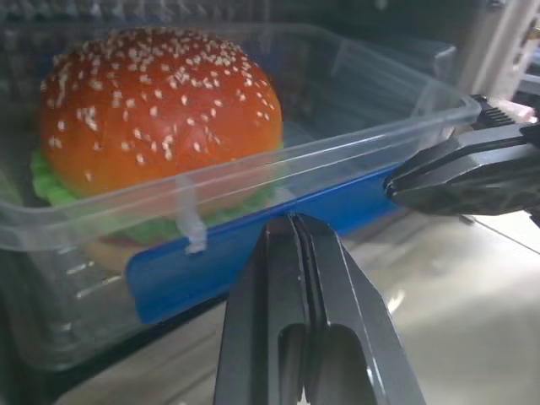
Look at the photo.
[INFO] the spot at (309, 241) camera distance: 7.7 centimetres
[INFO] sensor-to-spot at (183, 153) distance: 12.8 centimetres
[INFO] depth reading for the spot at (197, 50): 15.6 centimetres
